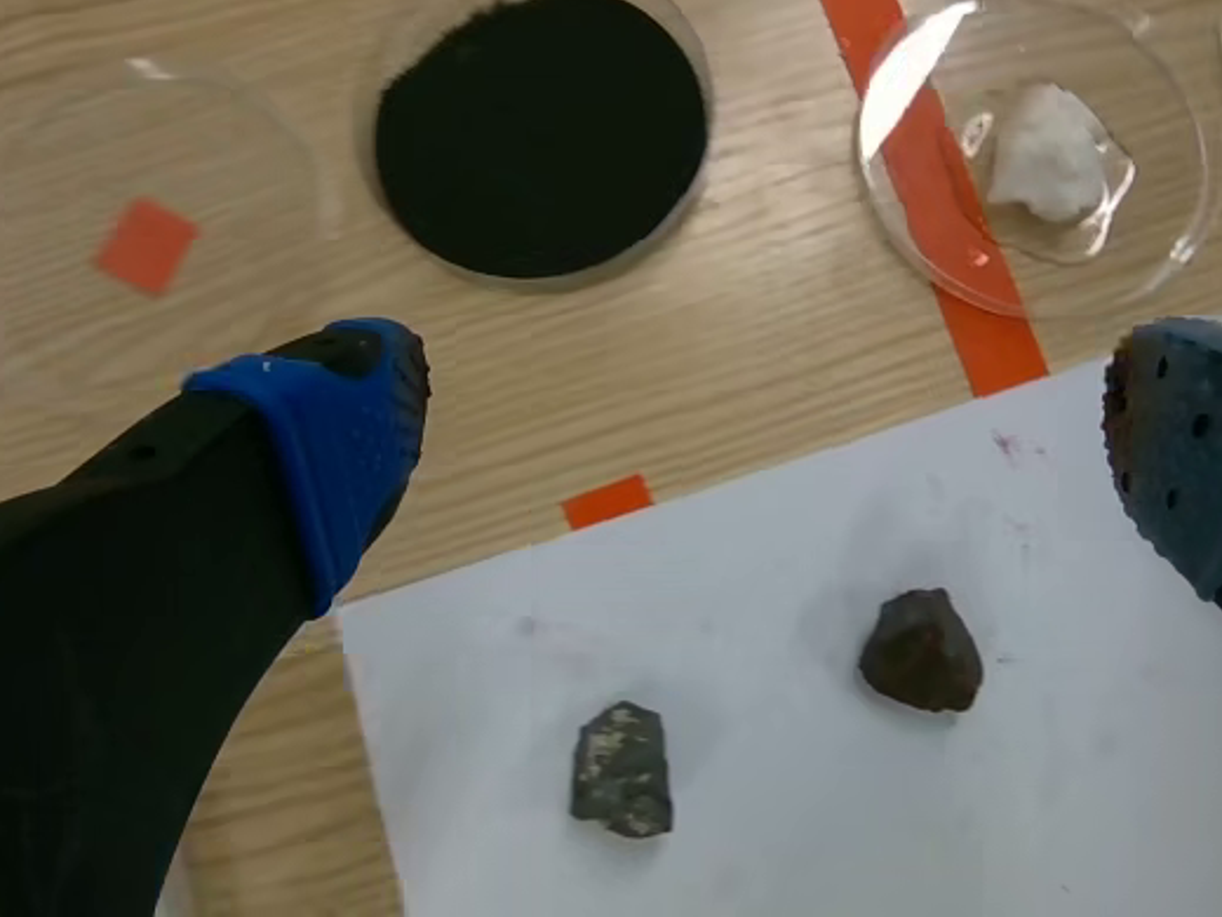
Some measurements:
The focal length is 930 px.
<question>Give me the range from the camera to the grey stone at (619, 767).</question>
<answer>19 centimetres</answer>
<question>Camera distance of the lump dish at (1035, 154)?</question>
<answer>22 centimetres</answer>
<question>Looking at the picture, what's the actual width of the grey stone at (619, 767)?</question>
<answer>2 centimetres</answer>
<question>What's the range from the camera to the brown stone at (922, 650)?</question>
<answer>19 centimetres</answer>
<question>Check whether the width of the brown stone at (922, 650) is under 1 centimetre. (Y/N)</question>
<answer>N</answer>
<question>Measure how far the powder dish at (539, 130) and the lump dish at (1035, 154) are from each other.</question>
<answer>12 centimetres</answer>
